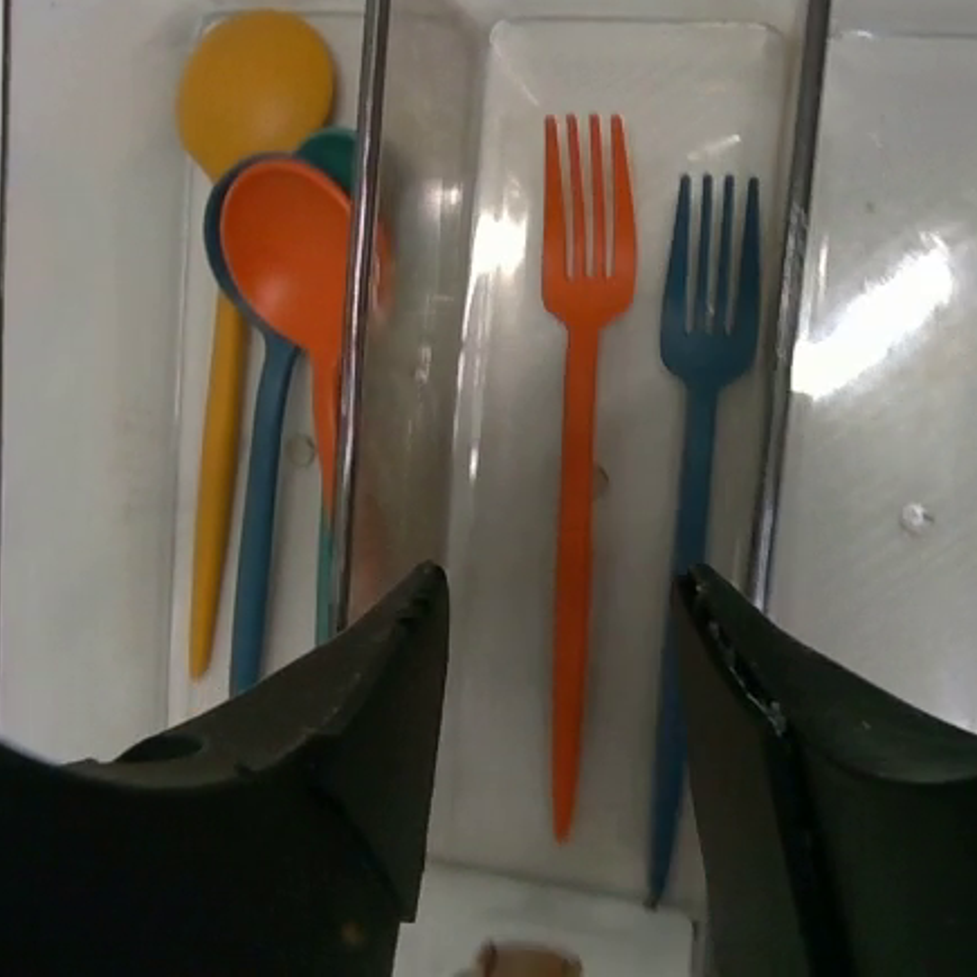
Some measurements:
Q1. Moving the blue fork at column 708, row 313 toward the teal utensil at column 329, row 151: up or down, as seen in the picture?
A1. Up.

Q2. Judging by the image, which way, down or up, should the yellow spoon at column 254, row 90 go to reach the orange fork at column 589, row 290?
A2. Down.

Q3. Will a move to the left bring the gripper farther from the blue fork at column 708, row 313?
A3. Yes.

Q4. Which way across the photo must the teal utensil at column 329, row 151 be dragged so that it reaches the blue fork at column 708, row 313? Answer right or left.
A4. Right.

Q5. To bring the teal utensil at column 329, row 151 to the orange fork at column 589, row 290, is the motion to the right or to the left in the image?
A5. Right.

